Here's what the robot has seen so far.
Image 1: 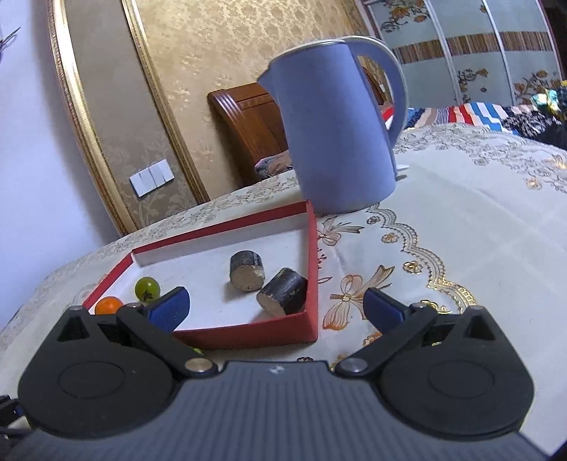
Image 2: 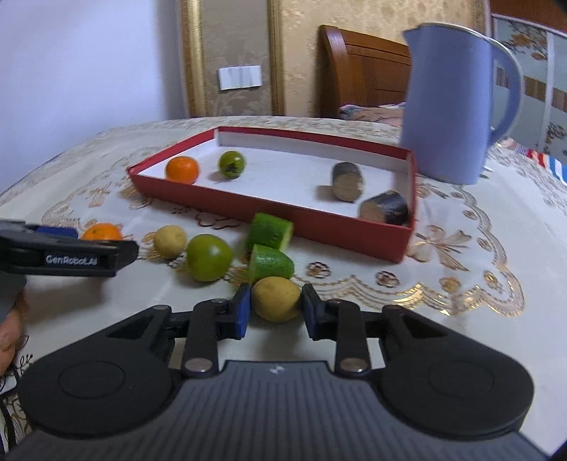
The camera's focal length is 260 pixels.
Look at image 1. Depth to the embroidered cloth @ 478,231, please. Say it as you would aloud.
Twenty-one centimetres.
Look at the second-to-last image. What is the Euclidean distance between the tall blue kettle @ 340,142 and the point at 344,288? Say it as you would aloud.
Nineteen centimetres.
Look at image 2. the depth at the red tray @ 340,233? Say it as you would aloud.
Twenty centimetres.
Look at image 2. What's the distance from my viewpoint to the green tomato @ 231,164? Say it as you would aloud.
Thirty-one centimetres.
